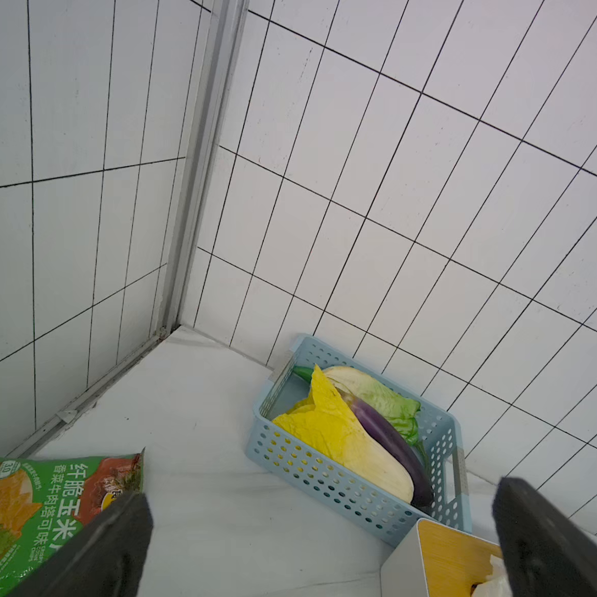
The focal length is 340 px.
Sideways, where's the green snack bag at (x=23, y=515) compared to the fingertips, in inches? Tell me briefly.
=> Probably 9.5 in to the left.
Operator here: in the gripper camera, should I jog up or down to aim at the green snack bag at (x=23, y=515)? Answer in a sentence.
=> Go down.
